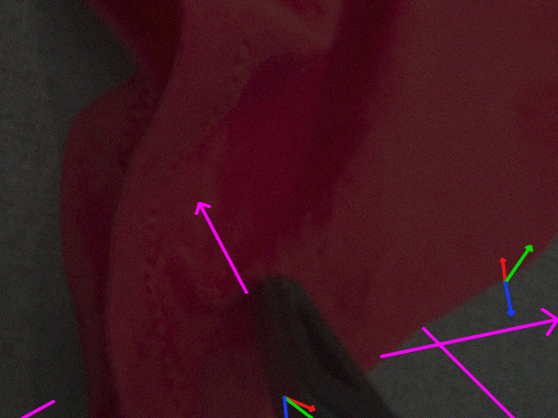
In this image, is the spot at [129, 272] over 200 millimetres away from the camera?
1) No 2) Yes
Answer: 1) No
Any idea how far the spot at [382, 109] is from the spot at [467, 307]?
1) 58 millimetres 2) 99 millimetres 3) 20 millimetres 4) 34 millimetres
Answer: 1) 58 millimetres
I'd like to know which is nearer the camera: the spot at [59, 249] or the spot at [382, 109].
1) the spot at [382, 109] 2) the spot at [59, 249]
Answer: 2) the spot at [59, 249]
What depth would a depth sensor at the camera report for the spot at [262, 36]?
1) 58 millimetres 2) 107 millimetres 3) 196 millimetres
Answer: 2) 107 millimetres
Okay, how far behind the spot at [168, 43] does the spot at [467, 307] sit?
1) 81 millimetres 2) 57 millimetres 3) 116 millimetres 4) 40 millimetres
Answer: 2) 57 millimetres
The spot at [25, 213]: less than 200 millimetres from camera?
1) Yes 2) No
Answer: 1) Yes
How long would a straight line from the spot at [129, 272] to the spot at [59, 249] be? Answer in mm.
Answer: 13 millimetres
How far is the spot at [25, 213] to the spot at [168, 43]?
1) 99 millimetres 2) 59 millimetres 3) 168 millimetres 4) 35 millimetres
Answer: 4) 35 millimetres
